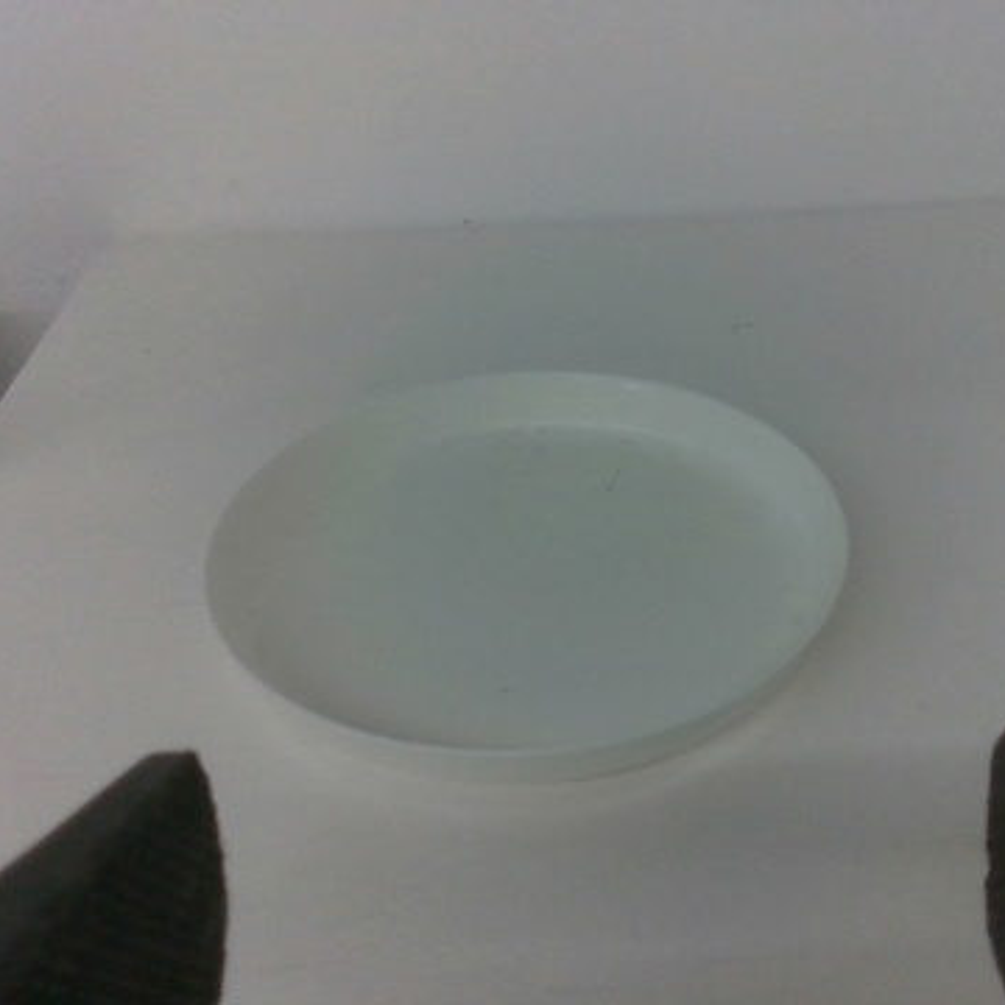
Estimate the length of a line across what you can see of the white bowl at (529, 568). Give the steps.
Physical span ≈ 18.5 cm
Opposite edges: (214, 538), (836, 600)
Span in the image = sqrt((836 - 214)^2 + (600 - 538)^2) = 625 px
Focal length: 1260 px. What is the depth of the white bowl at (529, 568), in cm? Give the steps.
Distance = focal length * physical span / span in the image = 1260 * 18.5 / 625 = 37.3 cm
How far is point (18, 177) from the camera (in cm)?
61.3
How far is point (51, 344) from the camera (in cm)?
54.2
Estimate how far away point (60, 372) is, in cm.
51.8
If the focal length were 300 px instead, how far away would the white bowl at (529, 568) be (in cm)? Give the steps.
Distance = focal length * physical span / span in the image = 300 * 18.5 / 625 = 8.9 cm
